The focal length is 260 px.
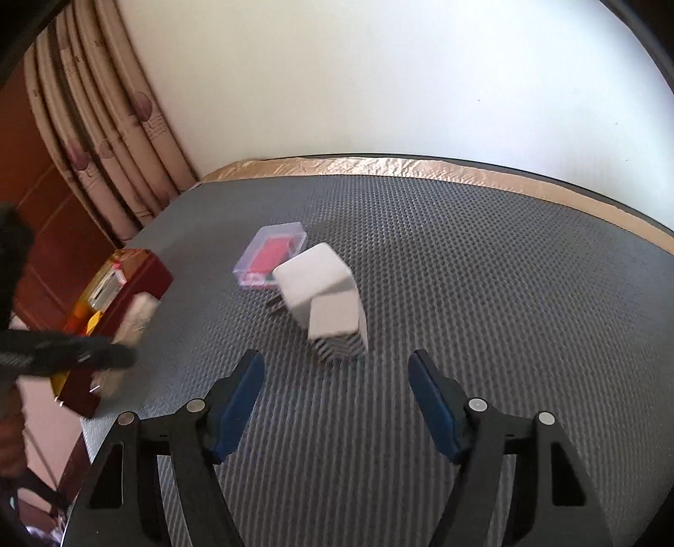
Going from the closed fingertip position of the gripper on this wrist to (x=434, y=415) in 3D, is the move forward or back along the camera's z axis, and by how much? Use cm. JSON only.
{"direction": "back", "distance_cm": 5.2}

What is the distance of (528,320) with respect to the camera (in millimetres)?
139

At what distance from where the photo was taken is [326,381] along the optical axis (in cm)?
15.7

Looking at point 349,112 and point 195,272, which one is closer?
point 195,272

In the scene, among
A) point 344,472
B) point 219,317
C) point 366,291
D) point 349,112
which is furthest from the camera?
point 349,112

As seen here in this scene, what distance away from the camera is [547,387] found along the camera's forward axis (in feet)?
0.351

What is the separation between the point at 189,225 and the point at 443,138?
0.446 metres

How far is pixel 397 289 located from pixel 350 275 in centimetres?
4.1

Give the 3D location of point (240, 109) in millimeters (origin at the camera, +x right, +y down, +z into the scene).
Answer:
(-221, -409, 467)

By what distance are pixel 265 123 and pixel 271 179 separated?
179 millimetres

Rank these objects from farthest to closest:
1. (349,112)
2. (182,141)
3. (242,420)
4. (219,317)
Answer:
(182,141), (349,112), (219,317), (242,420)

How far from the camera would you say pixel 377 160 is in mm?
349

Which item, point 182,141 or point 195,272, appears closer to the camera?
point 195,272

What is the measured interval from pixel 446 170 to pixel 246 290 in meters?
0.277

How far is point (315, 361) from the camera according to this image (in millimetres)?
169

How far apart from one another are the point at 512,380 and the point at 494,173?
0.856 feet

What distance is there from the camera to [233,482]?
11.9cm

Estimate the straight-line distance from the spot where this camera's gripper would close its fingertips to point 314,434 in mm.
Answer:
53

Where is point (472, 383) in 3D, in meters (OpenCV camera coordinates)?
(0.079, 0.057, 0.128)

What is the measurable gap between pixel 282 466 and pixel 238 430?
0.246 feet

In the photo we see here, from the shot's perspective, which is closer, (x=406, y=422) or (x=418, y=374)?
(x=418, y=374)

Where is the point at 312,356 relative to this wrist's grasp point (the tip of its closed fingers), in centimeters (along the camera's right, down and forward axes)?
(-1.7, 1.1, 4.2)

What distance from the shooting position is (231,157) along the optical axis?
0.628 meters

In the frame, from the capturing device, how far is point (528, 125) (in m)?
0.214

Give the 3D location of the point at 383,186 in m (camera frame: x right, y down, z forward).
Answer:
(0.058, -0.123, 0.300)

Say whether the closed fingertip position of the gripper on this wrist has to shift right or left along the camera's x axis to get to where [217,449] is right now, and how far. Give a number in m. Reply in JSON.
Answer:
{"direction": "left", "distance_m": 0.036}

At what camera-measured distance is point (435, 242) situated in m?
0.211
